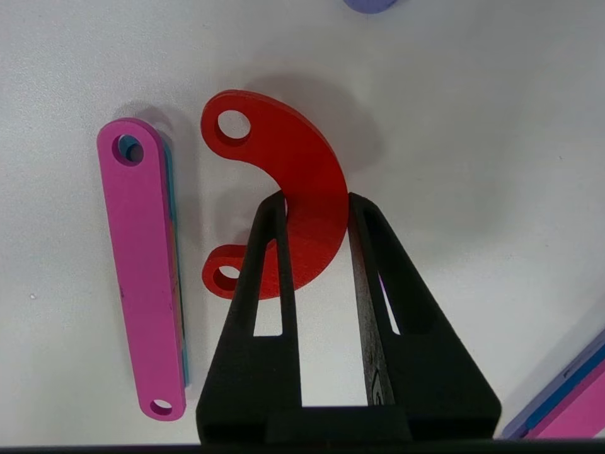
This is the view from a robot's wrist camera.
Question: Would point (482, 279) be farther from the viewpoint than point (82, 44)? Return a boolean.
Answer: true

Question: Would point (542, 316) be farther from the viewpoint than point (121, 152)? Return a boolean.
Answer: true

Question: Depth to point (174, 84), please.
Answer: roughly 12.3 centimetres

